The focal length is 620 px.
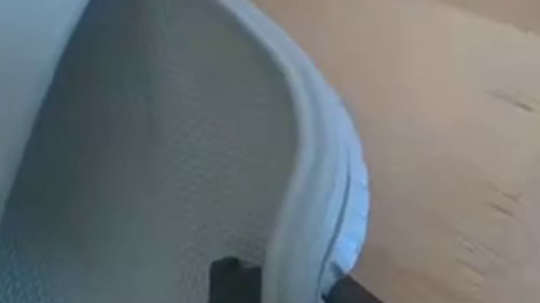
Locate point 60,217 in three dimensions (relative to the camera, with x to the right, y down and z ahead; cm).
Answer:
(-4.1, 1.3, 11.9)

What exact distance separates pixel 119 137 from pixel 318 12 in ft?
0.148

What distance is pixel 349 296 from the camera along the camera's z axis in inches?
3.51

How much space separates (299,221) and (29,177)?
5.6 centimetres

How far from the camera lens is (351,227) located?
0.105 meters

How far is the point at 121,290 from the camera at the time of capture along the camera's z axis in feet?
0.387

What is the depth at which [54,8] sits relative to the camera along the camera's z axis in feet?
0.318

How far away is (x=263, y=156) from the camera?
4.24 inches

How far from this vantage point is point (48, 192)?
4.70 inches

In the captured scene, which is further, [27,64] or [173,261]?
[173,261]

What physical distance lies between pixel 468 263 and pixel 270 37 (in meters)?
0.053

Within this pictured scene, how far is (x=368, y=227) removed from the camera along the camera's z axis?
0.378ft

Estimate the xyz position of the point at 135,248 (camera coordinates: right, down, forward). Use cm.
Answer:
(-2.6, 1.9, 11.8)

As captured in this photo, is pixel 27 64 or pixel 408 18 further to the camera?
pixel 408 18

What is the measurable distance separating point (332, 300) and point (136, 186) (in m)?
0.049

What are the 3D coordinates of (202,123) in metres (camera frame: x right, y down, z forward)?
(-0.013, -0.005, 0.116)

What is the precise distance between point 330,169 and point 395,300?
29mm

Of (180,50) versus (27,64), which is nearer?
(27,64)

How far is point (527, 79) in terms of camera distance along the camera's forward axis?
0.369ft

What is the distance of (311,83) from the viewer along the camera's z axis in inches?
4.27

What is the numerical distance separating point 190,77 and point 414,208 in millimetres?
47
